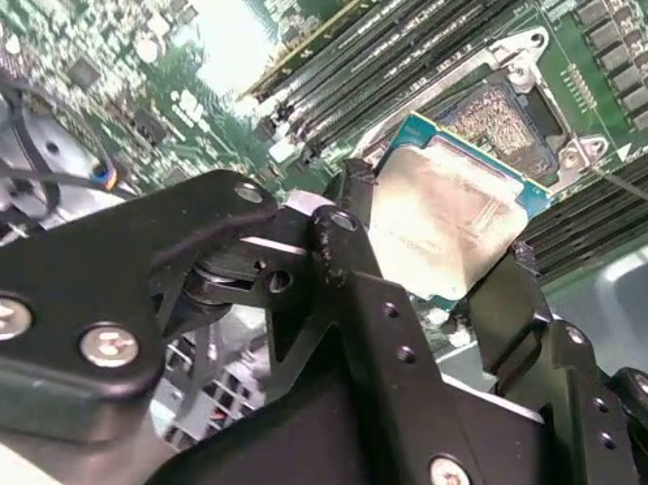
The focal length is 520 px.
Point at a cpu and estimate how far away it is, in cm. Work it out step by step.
Location: (439, 228)
Edges: (375, 179), (502, 254)
Span in pixels = √((502 − 375)² + (254 − 179)²) = 147 px
Actual span ≈ 4.2 cm
Distance = focal length × actual span / span in pixels = 520 × 4.2 / 147 = 14.9 cm
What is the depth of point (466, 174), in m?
0.134
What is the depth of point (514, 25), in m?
0.202
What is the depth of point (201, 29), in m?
0.207
